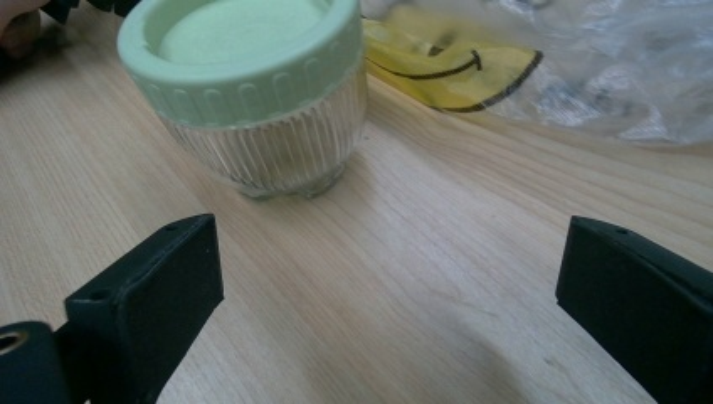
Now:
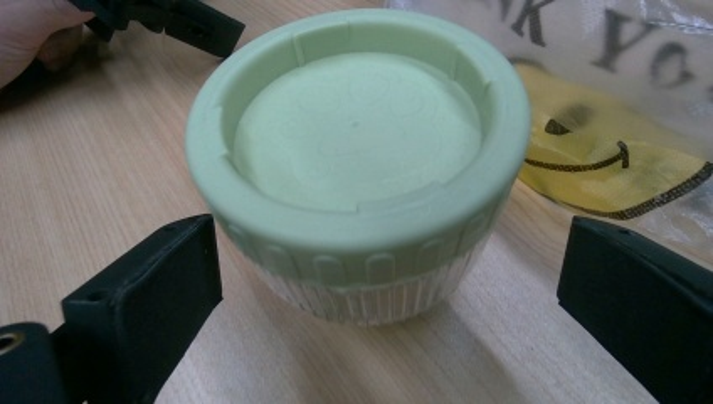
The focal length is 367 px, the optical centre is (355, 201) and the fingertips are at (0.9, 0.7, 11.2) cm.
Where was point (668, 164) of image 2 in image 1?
[508, 61]
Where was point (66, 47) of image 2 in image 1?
[27, 35]
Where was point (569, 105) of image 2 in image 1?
[440, 30]
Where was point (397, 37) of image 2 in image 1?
out of view
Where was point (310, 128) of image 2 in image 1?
[214, 36]
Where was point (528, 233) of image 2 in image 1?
[417, 133]
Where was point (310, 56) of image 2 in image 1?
out of view
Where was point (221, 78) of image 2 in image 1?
[145, 4]
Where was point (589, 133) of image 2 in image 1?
[453, 48]
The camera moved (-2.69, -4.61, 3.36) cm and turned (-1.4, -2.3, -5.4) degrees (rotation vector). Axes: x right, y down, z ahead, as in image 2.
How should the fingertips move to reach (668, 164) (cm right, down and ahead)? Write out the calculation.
In image 1: (508, 61)
Lens distortion: small
Without the rotation = (508, 61) rotated by (1.4, 2.3, 5.4) degrees = (541, 64)
Parallax in x = 541 - 668 = -127 px
Pixels from centre = 541 - 355 = 186 px
Depth = (focal length * move right - pixels from centre * move ahead) / parallax = (367 * (-2.69) - 186 * 3.36) / (-127) = (-987.23 - 624.96) / (-127) = -1612.19 / (-127) = 12.7 cm
Right of the camera = (x - centre x) * depth / focal length = (668 - 355) * 12.7 / 367 = 10.8 cm
Down from the camera = (y - centre y) * depth / focal length = (164 - 201) * 12.7 / 367 = -1.3 cm
From the fingertips = (right, down, depth) - fingertips = (10.8, -1.3, 12.7) - (0.9, 0.7, 11.2) = (9.9, -2.0, 1.5) cm
Between the fingers? no
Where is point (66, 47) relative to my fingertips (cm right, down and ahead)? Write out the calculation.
In image 1: (27, 35)
Lens distortion: small
Without the rotation = (27, 35) rotated by (1.4, 2.3, 5.4) degrees = (66, 1)
Parallax in y = 1 - 47 = -46 px
Pixels from centre = 1 - 201 = -200 px
Depth = (focal length * move down - pixels from centre * move ahead) / parallax = (367 * (-4.61) - (-200) * 3.36) / (-46) = (-1691.87 - (-672)) / (-46) = -1019.87 / (-46) = 22.2 cm
Right of the camera ~ -17.7 cm
Down from the camera ~ -9.4 cm
From the fingertips = (right, down, depth) - fingertips = (-17.7, -9.4, 22.2) - (0.9, 0.7, 11.2) = (-18.6, -10.1, 11.0) cm
Between the fingers? no
